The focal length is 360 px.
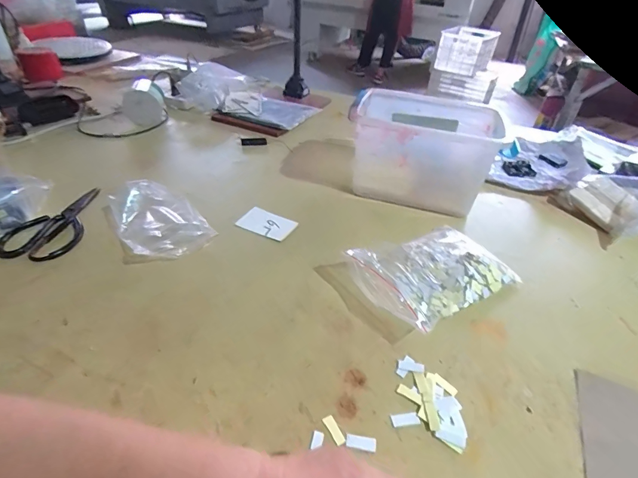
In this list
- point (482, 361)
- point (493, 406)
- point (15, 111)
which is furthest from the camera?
point (15, 111)

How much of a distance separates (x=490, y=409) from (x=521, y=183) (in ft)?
1.771

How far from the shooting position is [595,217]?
66.4cm

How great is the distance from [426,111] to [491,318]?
0.428 meters

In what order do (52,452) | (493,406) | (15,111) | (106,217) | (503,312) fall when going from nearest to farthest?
(52,452), (493,406), (503,312), (106,217), (15,111)

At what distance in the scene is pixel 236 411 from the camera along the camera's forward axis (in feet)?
1.220

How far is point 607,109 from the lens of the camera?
81.84 inches

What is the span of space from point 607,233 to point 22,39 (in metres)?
1.741

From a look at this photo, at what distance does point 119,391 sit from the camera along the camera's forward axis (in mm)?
364

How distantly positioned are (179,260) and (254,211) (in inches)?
6.51

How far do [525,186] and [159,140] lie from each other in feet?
2.719

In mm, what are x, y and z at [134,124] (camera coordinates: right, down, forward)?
(-469, -291, 921)

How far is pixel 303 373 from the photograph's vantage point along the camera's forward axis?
15.83 inches

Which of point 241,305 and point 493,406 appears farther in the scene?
point 241,305

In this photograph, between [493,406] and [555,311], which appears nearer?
[493,406]

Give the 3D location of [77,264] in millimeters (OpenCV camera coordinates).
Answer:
(-338, 36, 507)

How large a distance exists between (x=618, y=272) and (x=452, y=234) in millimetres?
269

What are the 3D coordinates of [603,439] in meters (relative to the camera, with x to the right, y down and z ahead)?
(0.288, 0.203, 0.367)

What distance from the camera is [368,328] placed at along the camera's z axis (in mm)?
463

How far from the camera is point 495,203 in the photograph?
721 mm

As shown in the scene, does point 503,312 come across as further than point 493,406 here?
Yes

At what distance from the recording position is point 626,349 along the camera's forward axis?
453mm

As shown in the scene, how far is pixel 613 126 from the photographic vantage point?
207.3 centimetres
